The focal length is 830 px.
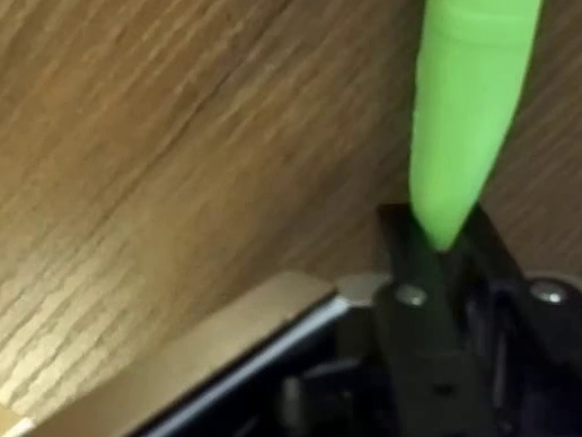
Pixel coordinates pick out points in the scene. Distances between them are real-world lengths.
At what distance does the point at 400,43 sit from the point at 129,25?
54mm

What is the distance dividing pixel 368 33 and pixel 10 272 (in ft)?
0.304

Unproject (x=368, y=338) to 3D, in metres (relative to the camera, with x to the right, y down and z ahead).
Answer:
(0.011, 0.017, 0.122)

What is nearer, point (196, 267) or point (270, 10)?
point (270, 10)

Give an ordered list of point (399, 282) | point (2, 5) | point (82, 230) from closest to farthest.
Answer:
point (399, 282) < point (2, 5) < point (82, 230)

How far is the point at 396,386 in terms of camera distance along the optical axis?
0.101 meters

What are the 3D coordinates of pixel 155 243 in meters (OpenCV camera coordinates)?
(-0.030, 0.005, 0.182)

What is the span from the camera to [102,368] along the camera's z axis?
0.640 feet

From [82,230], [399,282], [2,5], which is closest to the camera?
[399,282]

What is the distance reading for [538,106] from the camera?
173 millimetres

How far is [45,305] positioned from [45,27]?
0.207 ft

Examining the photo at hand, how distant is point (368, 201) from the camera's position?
181mm

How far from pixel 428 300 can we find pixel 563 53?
0.072m

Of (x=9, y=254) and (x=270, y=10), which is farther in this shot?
(x=9, y=254)

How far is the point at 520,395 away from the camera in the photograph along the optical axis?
12.3 centimetres

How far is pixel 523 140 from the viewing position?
0.176m

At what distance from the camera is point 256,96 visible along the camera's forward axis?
16.8cm

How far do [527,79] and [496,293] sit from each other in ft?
0.187

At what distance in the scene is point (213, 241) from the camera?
18.3cm

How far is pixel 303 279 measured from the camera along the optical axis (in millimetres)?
129

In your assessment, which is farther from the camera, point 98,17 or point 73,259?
point 73,259

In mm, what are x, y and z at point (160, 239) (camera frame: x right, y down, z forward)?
(-28, 5, 181)

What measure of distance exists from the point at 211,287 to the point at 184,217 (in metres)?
0.019
